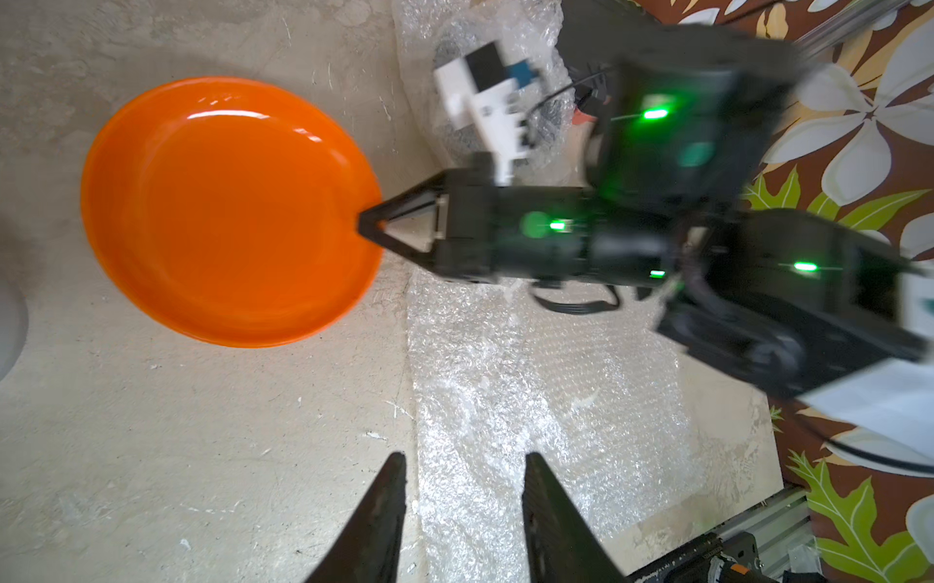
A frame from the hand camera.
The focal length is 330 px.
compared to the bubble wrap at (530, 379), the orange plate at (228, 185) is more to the left in this shot.
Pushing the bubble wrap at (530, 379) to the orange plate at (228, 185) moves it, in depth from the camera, closer
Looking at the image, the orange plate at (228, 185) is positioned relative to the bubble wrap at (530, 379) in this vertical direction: up.
